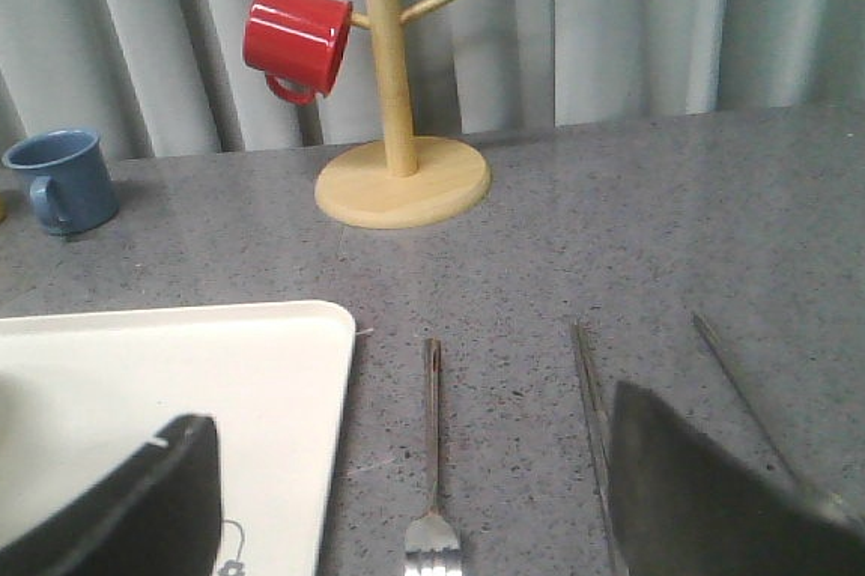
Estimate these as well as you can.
What is the projected distance from the fingertips to the silver fork @ (434,558) along the approach direction? 161 mm
what's the in-plane offset to the silver fork @ (434,558) from the tool tip's line 9 mm to the right; 166 mm down
Tool tip moves 100 mm along its heading. Still short of the tray @ (66,393) afterwards? yes
How far do I need to slide sideways to line up with the tray @ (66,393)? 206 mm to the left
